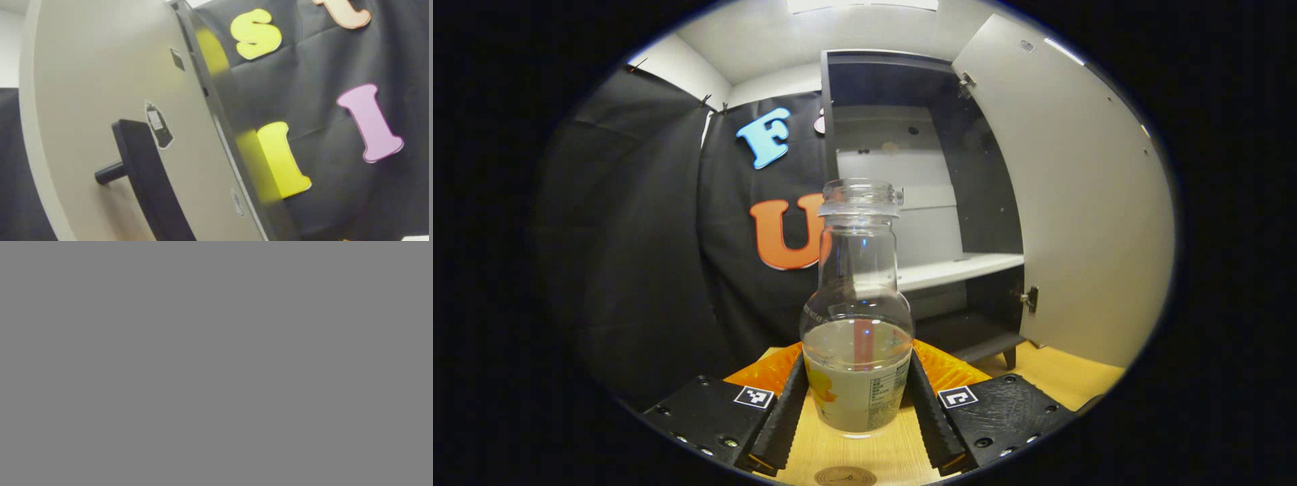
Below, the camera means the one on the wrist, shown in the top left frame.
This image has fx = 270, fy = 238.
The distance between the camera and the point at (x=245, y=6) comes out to 1.081 metres.
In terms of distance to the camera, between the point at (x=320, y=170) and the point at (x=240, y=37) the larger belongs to the point at (x=240, y=37).
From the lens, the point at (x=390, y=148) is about 0.745 metres away.
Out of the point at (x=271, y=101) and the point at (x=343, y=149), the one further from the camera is the point at (x=271, y=101).
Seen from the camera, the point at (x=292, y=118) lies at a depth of 0.924 metres.
